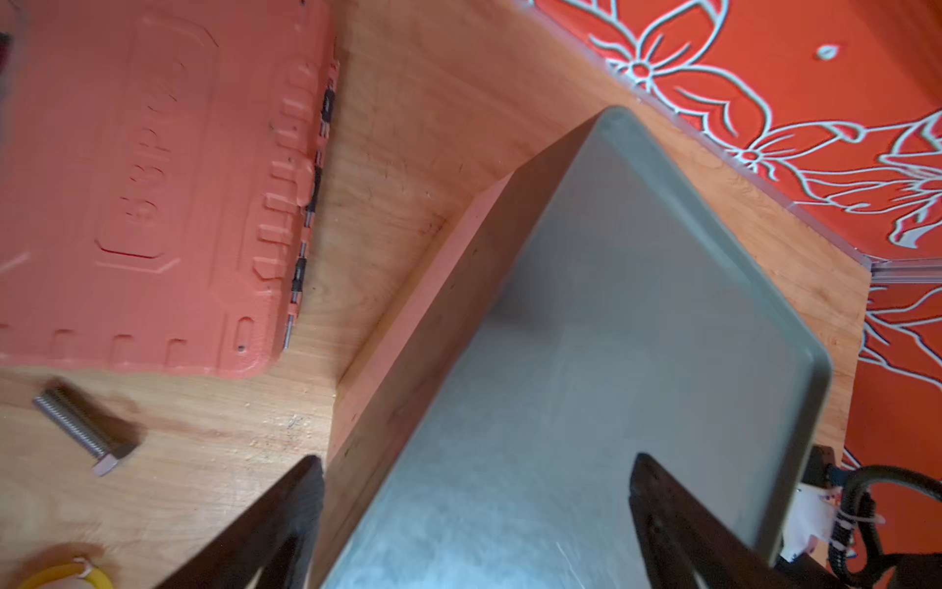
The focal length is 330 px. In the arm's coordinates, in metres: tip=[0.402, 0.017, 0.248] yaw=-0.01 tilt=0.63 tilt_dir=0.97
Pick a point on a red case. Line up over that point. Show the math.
Red case: pixel (165, 123)
Where the gripper would land: (455, 446)
Error right in the picture ~ -0.140 m
Error up in the picture ~ 0.150 m
Picture right, in the arm's axes = (cos(yaw), sin(yaw)) = (cos(-0.01), sin(-0.01)) = (1.000, -0.010)
Picture up, in the arm's axes = (-sin(yaw), cos(yaw)) = (0.010, 1.000)
Move = error right * picture right + error up * picture up = -0.140 * (1.000, -0.010) + 0.150 * (0.010, 1.000) = (-0.139, 0.151) m
New position = tip + move = (0.402, 0.017) + (-0.139, 0.151) = (0.263, 0.168) m
Distance to move = sqrt((-0.139)**2 + 0.151**2) = 0.205 m
Lined up already (within 0.02 m)? 0.205 >= 0.02, so no
